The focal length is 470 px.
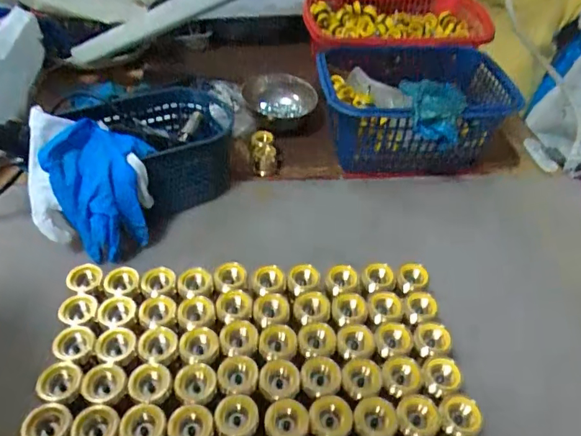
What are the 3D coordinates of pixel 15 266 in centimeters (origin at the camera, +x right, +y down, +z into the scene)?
(-30.9, 5.4, 52.6)

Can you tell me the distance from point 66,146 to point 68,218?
7.2 centimetres

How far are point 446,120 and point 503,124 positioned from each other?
9.7 cm

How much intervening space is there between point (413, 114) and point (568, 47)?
0.66 metres

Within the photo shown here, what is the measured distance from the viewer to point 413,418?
1.145ft

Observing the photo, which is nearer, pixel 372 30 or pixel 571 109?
pixel 372 30

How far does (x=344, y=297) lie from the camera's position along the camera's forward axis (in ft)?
1.38

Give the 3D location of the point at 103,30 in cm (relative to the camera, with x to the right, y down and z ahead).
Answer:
(-30.8, -30.9, 77.2)

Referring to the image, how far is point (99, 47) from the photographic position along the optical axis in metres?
0.76

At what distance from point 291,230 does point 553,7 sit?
0.85m

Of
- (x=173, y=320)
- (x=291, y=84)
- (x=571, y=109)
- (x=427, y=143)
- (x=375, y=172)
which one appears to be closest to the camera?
(x=173, y=320)

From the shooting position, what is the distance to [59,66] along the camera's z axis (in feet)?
2.47

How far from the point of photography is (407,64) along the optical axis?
2.478 ft

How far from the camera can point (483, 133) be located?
594mm

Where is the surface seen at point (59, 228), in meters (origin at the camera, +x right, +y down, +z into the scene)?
(-0.242, 0.011, 0.492)

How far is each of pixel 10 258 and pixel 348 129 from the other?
1.401 ft

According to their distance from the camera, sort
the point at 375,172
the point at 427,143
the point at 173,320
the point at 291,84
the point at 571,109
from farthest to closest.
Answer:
the point at 571,109
the point at 291,84
the point at 375,172
the point at 427,143
the point at 173,320

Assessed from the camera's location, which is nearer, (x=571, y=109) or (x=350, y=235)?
(x=350, y=235)

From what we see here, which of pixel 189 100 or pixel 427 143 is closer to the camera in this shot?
pixel 427 143

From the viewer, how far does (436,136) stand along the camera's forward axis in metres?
0.58

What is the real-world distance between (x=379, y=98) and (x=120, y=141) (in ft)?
1.12

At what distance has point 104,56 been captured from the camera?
30.29 inches

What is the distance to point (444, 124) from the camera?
21.95 inches
